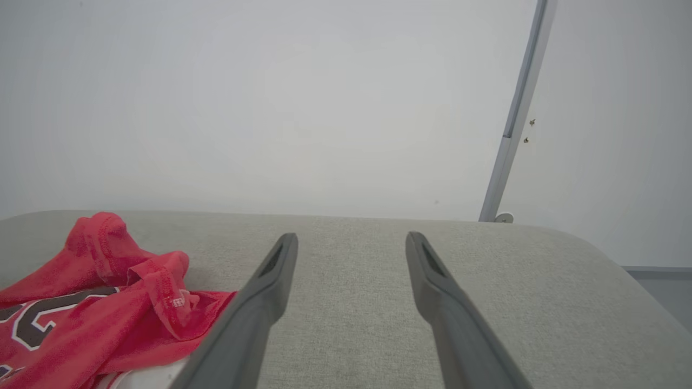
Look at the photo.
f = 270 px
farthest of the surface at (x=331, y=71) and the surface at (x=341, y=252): the surface at (x=331, y=71)
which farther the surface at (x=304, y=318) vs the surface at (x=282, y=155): the surface at (x=282, y=155)
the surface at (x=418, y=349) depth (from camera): 24.5 cm
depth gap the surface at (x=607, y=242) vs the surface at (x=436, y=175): 12.8 cm
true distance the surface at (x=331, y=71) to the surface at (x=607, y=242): 85.3 cm
